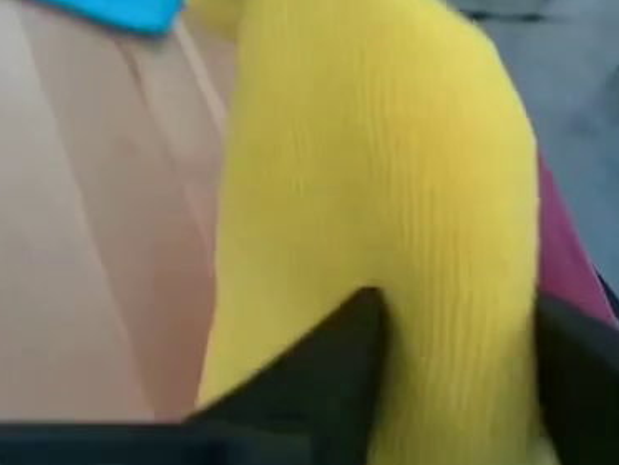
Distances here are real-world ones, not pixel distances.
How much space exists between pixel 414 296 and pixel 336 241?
22 mm

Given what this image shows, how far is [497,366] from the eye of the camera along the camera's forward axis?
8.6 cm

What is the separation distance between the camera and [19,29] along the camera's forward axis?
33.0 cm

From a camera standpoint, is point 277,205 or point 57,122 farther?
point 57,122

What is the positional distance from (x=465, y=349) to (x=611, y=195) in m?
2.262

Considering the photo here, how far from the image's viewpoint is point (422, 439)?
89mm

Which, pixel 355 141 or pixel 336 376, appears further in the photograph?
pixel 355 141

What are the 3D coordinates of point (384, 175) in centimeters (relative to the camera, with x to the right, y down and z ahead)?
(1.4, -1.0, 9.6)

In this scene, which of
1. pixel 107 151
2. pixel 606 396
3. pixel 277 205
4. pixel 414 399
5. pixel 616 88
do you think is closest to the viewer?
pixel 606 396

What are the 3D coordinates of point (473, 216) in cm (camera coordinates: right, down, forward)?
(2.8, -0.3, 8.8)

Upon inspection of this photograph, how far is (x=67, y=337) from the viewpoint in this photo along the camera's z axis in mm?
242

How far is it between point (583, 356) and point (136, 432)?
0.205 feet

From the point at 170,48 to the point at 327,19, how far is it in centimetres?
27.7

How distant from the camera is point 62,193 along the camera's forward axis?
0.919ft

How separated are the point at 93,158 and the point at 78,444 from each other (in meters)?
0.280

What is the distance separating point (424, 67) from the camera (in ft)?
0.316

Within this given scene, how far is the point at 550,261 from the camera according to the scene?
0.338 m

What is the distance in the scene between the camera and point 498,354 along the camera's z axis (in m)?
0.086

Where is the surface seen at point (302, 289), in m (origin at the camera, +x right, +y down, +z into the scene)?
(-0.001, 0.012, 0.116)

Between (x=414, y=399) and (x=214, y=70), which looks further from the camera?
(x=214, y=70)

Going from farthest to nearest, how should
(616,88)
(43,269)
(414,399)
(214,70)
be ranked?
(616,88) > (214,70) > (43,269) > (414,399)

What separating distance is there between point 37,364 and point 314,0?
0.191 meters

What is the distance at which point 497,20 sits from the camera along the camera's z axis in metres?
2.491
